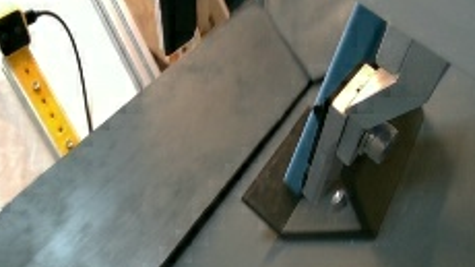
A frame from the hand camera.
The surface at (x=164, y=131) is 0.09m above the tabletop.
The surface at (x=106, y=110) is 0.16m above the tabletop.
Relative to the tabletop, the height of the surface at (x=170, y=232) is 0.02m.
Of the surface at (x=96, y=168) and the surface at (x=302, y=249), the surface at (x=96, y=168) is higher.
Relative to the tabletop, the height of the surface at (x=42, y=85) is 0.23m.
